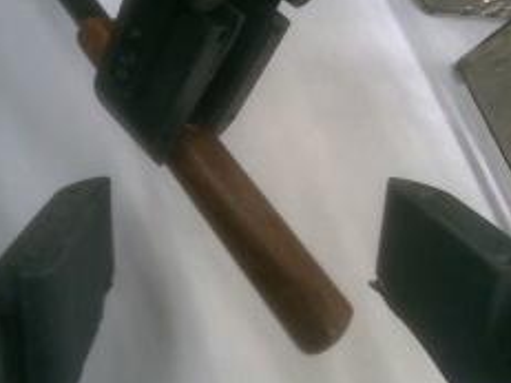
| the wooden handle at pixel (308, 304) span across | 0.013 m |
| camera-to-wooden handle at pixel (308, 304) distance | 0.103 m |
| the wooden handle at pixel (308, 304) longest visible dimension | 0.056 m |
